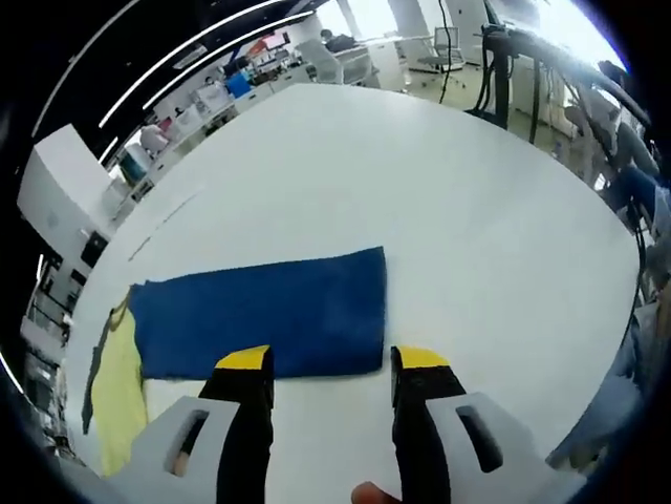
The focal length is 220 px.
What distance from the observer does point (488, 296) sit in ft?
0.354

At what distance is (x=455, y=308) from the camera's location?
114mm

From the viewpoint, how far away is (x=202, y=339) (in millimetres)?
167

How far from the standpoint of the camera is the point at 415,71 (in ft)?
8.593

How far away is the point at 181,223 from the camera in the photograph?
0.334 m

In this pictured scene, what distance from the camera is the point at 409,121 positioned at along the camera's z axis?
9.71 inches

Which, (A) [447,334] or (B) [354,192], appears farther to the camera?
(B) [354,192]

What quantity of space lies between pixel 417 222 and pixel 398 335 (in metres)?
0.085

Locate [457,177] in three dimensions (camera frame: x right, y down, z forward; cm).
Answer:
(11.2, -6.7, 16.6)

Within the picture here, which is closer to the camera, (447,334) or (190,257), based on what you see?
(447,334)

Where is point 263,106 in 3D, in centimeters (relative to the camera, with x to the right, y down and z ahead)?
(-24.4, -53.1, 65.0)

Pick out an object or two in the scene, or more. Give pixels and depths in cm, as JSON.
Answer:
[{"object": "white table", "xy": [472, 210], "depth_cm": 14.3}, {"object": "blue sleeve", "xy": [262, 313], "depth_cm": 16.1}]

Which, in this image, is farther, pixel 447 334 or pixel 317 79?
pixel 317 79

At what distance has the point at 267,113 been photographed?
53.8 cm

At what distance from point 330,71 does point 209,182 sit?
1899mm

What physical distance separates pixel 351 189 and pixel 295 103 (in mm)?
469

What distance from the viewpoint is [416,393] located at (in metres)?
0.066

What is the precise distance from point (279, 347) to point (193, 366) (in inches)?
3.91
